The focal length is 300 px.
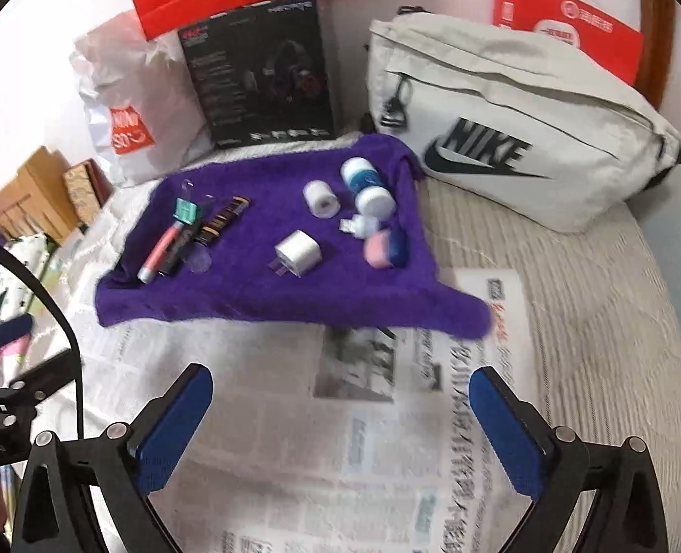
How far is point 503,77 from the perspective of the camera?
229mm

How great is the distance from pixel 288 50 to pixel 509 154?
12.01 inches

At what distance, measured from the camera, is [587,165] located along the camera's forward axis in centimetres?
20.9

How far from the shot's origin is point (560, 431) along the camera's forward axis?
0.060 metres

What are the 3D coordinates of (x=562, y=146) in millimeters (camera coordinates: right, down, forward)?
(217, -128, 218)

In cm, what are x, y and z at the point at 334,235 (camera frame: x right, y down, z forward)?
(-0.6, -4.2, 30.4)

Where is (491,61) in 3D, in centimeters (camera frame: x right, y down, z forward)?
(16.0, -22.9, 23.1)

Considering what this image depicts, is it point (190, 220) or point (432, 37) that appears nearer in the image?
point (432, 37)

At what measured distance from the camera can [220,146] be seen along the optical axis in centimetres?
45.7

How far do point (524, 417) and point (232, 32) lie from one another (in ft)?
1.564

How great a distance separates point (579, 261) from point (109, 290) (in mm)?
514

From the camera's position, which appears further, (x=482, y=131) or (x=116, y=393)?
(x=482, y=131)

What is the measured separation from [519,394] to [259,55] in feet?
1.583

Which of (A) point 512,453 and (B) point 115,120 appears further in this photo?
(B) point 115,120

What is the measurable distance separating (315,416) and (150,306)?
0.621 feet

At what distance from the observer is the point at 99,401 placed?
214 mm

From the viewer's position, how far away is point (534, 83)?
0.684 feet

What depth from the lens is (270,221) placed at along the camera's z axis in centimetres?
32.8

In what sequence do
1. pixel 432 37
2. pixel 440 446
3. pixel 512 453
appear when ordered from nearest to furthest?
1. pixel 512 453
2. pixel 440 446
3. pixel 432 37

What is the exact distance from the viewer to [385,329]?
0.792 feet

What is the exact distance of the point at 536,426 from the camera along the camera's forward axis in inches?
2.54

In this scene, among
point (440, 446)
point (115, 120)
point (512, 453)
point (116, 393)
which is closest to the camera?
point (512, 453)

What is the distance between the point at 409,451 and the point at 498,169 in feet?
0.917
